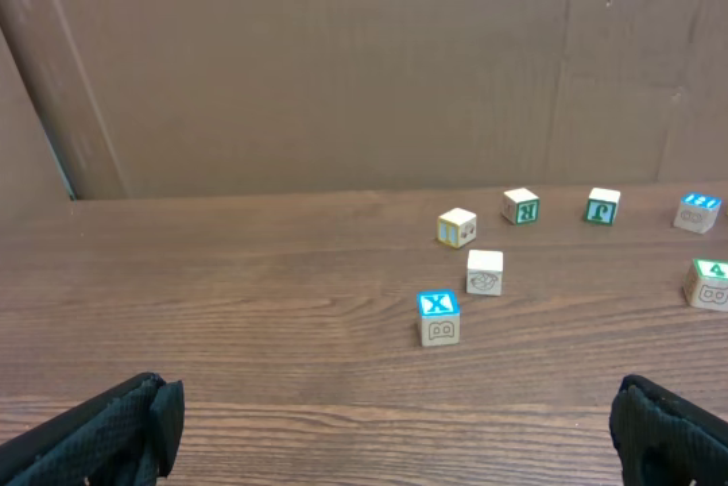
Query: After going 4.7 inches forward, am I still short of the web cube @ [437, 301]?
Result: yes
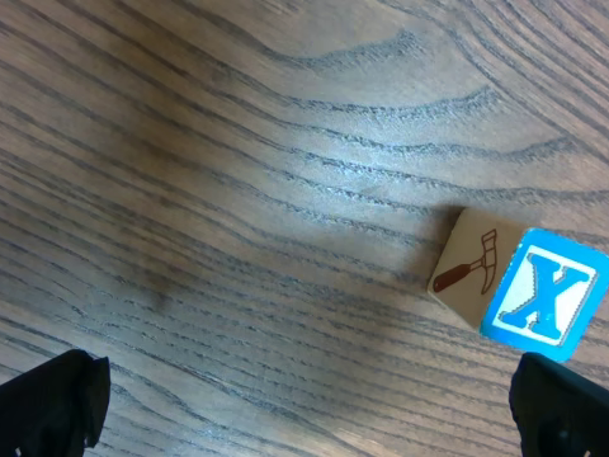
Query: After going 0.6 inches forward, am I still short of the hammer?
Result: yes
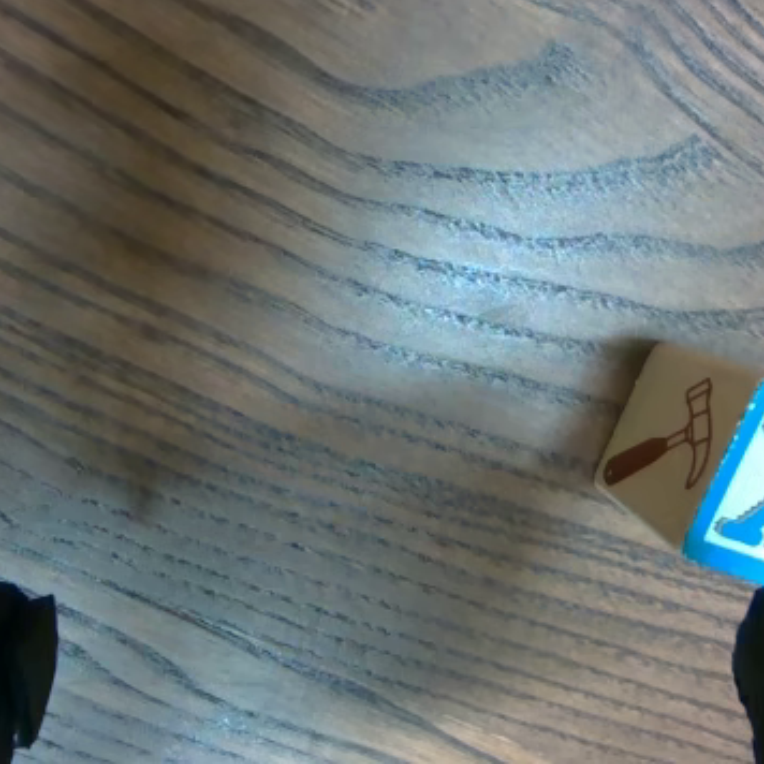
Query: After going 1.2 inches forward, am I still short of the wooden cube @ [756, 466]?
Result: no
